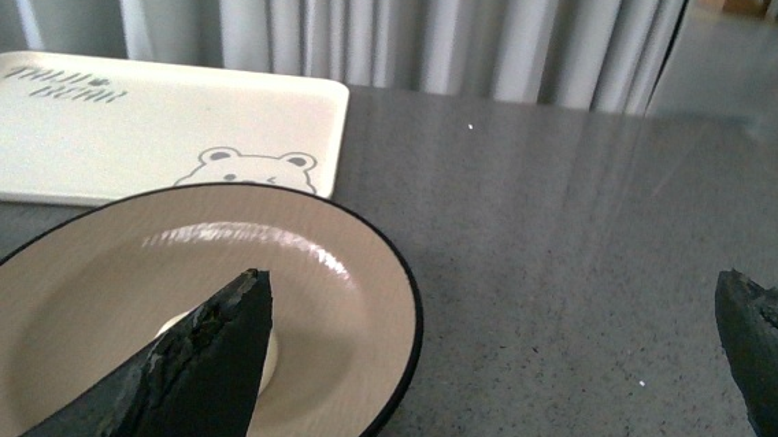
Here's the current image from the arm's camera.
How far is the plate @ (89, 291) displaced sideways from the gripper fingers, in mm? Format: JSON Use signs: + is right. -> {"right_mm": -201}
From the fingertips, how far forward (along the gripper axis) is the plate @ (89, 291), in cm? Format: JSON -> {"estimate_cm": 14.7}
